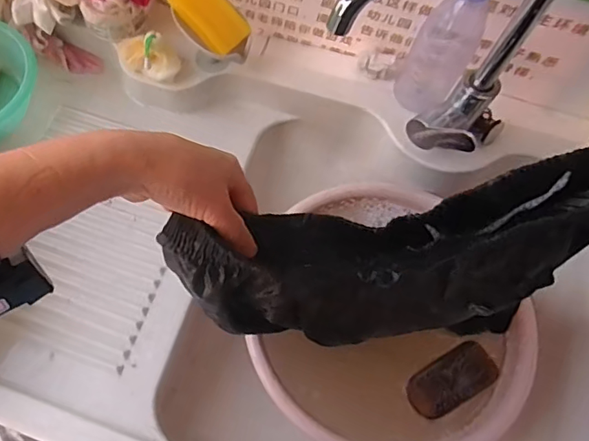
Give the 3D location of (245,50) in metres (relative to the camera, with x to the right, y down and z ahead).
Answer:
(-0.071, -0.232, 0.687)

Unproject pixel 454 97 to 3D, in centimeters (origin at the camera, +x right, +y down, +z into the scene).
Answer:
(18.9, -15.0, 65.8)

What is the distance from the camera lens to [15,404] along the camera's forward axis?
0.548 meters

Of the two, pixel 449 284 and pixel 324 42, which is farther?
pixel 324 42

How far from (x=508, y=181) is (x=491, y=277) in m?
0.087

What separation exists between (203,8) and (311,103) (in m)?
0.215

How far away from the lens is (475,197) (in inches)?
13.67

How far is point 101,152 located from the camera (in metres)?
0.275

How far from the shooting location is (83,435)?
1.792ft

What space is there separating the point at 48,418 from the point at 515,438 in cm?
61.7

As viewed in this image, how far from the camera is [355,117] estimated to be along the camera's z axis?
781 mm

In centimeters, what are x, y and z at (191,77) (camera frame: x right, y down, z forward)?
(-14.9, -20.4, 70.7)

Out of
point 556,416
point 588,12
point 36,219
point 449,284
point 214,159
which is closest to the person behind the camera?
point 36,219

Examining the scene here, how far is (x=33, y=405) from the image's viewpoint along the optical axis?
55.2 centimetres

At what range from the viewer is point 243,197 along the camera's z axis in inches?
14.54

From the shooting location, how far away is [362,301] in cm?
49.5

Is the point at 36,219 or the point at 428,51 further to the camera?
the point at 428,51

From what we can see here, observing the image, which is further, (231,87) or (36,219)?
(231,87)

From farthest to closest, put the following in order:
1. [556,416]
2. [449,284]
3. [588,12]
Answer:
[556,416]
[588,12]
[449,284]

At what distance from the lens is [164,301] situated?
62.4 cm

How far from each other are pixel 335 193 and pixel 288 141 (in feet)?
0.425

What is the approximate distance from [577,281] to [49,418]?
742 millimetres

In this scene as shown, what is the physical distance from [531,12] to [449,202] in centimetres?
28.2
